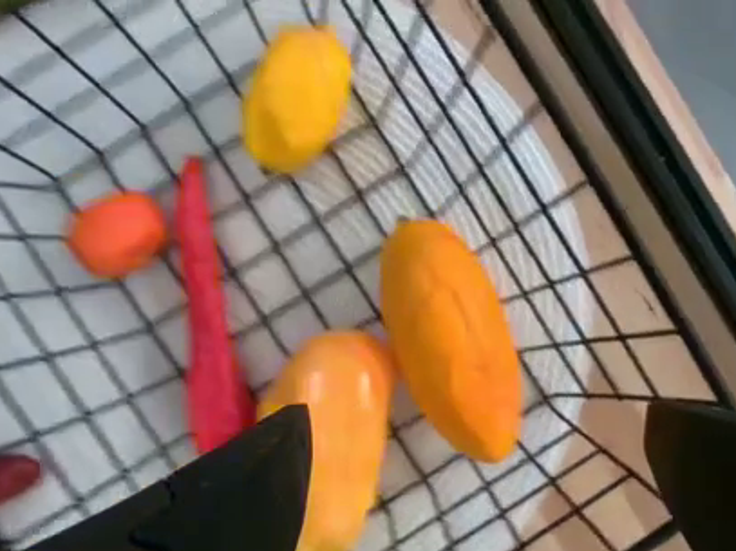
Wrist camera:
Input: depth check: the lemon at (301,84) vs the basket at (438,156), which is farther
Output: the basket
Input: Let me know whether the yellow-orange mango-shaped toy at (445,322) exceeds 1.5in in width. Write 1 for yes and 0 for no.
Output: 1
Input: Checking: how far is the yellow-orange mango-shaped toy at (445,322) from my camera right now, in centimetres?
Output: 25.1cm
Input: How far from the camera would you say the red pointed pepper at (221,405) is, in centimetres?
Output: 28.1cm
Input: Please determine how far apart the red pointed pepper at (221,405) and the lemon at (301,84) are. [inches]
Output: 6.0in
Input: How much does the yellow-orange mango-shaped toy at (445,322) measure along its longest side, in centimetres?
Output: 11.6cm
